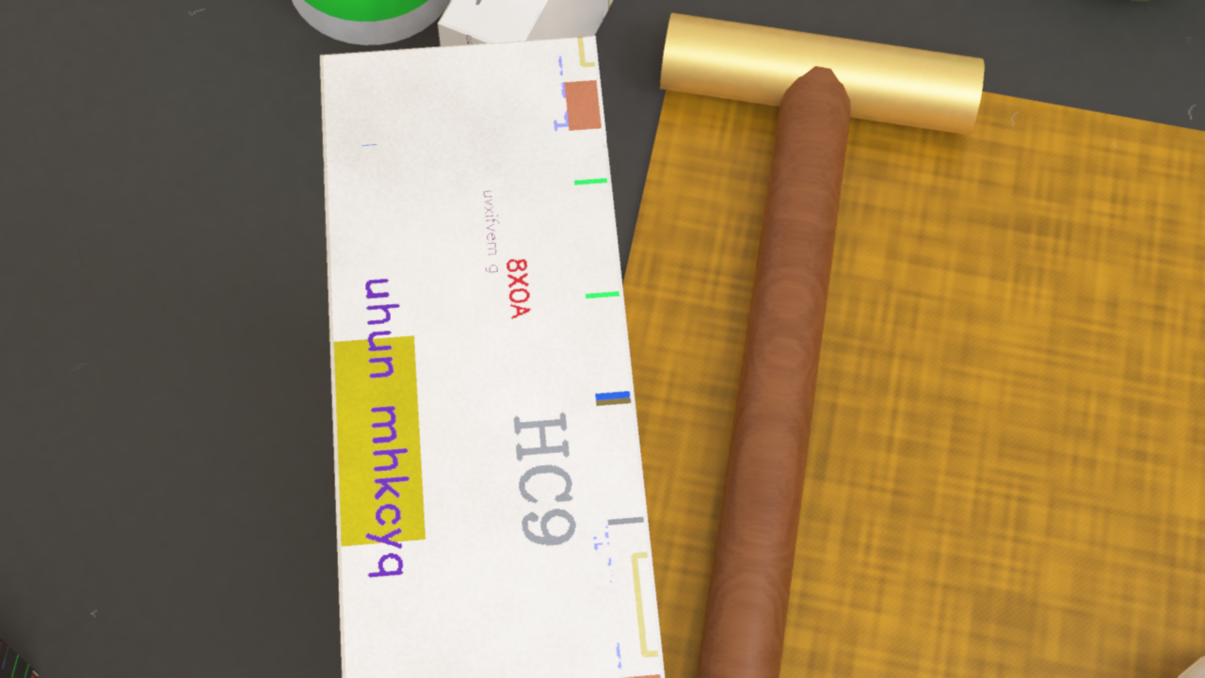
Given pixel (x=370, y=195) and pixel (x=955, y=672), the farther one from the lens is pixel (x=955, y=672).
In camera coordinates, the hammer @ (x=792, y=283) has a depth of 600 mm.
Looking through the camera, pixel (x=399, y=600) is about 355 mm away.
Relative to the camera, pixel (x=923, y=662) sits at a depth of 575 mm.
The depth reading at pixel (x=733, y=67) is 637 mm.
